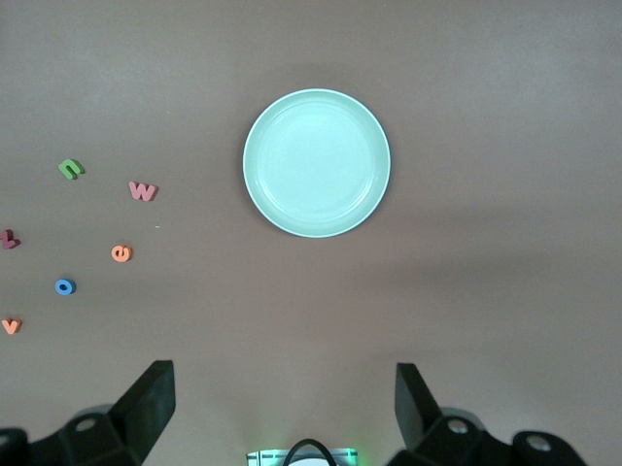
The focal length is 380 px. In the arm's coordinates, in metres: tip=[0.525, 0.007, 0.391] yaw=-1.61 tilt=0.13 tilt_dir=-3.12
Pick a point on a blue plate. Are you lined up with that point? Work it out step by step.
Blue plate: at (316, 149)
Spot straight below the gripper: (300, 210)
Offset right in the picture ≈ 0.024 m
Offset up in the picture ≈ 0.085 m
Picture right, in the arm's axes = (cos(yaw), sin(yaw)) = (cos(-1.61), sin(-1.61)) = (-0.039, -0.999)
Picture up, in the arm's axes = (-sin(yaw), cos(yaw)) = (0.999, -0.039)
Move = offset right × picture right + offset up × picture up = 0.024 × (-0.039, -0.999) + 0.085 × (0.999, -0.039) = (0.084, -0.027) m
New position = tip + move = (0.525, 0.007) + (0.084, -0.027) = (0.609, -0.020) m
Length of the move = √(0.084² + (-0.027)²) = 0.088 m
Lined up (within 0.02 m)? 0.088 ≥ 0.02, so no
